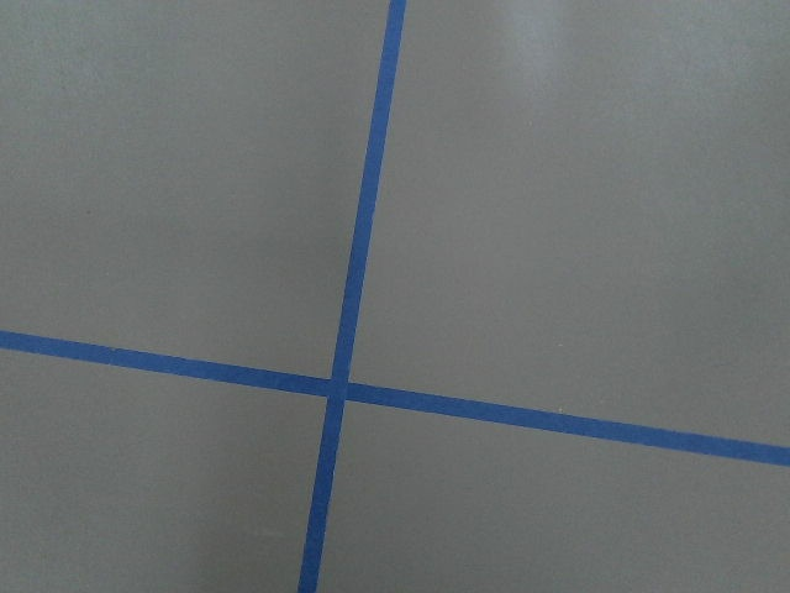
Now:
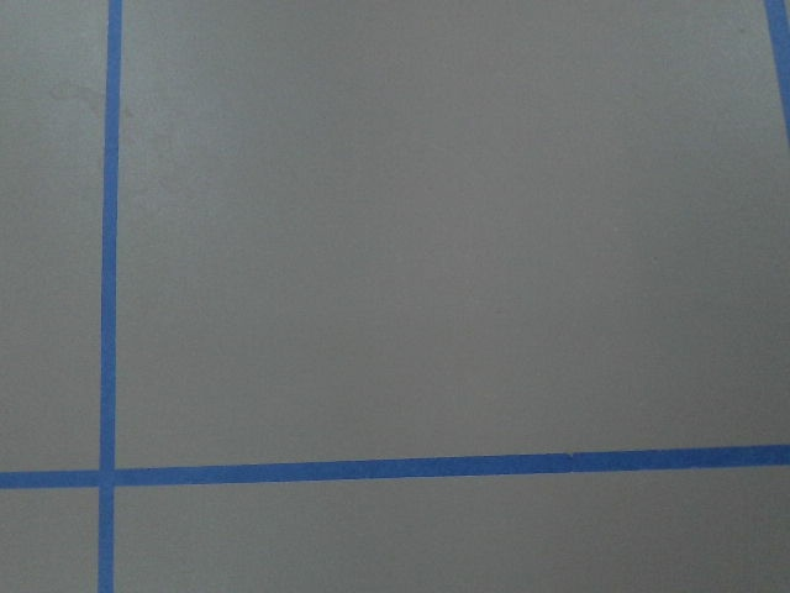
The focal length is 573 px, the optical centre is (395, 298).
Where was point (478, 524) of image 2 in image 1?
[22, 396]
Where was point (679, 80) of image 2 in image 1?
[303, 44]
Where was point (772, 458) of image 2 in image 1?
[279, 385]
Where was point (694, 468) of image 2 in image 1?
[214, 381]
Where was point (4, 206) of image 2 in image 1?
out of view
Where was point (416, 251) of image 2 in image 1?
[38, 142]
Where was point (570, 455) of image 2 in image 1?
[117, 350]
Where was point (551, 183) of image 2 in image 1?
[170, 108]
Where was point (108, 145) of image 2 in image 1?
out of view
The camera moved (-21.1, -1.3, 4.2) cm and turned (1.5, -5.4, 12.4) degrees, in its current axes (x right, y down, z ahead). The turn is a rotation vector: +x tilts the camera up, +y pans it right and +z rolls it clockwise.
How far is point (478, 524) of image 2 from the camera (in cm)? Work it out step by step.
In image 1: (22, 396)
Lens distortion: small
Corrected for the turn = (22, 396) rotated by (-1.5, 5.4, -12.4) degrees = (121, 475)
Disparity in x = 121 - 478 = -357 px
Pixels from centre = 121 - 395 = -274 px
Depth = (focal length * move right - pixels from centre * move ahead) / disparity = (573 * (-21.1) - (-274) * 4.2) / (-357) = (-12090.3 - (-1150.8)) / (-357) = -10939.5 / (-357) = 30.6 cm
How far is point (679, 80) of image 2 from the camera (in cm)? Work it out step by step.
In image 1: (303, 44)
Lens distortion: small
Corrected for the turn = (303, 44) rotated by (-1.5, 5.4, -12.4) degrees = (309, 84)
Disparity in x = 309 - 679 = -370 px
Pixels from centre = 309 - 395 = -86 px
Depth = (focal length * move right - pixels from centre * move ahead) / disparity = (573 * (-21.1) - (-86) * 4.2) / (-370) = (-12090.3 - (-361.2)) / (-370) = -11729.1 / (-370) = 31.7 cm
